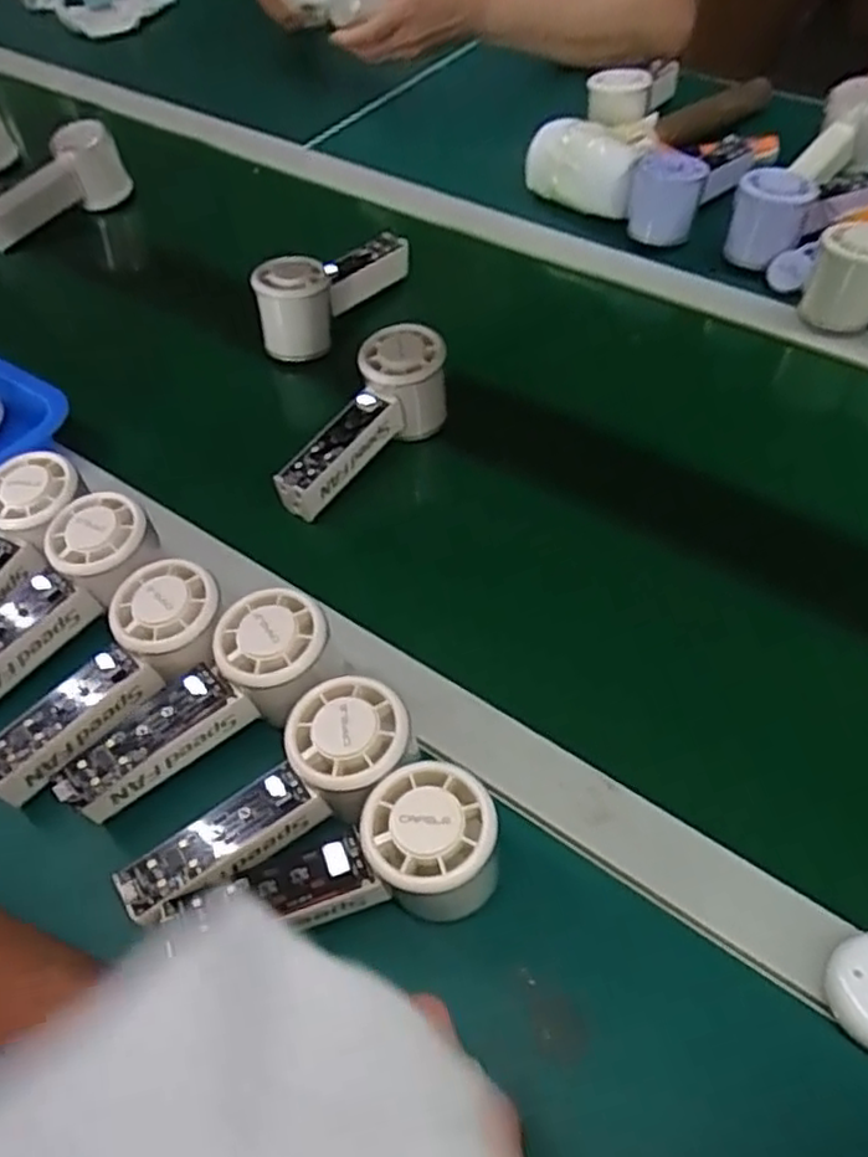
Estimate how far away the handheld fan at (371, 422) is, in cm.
54.9
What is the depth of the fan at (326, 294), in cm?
64.5
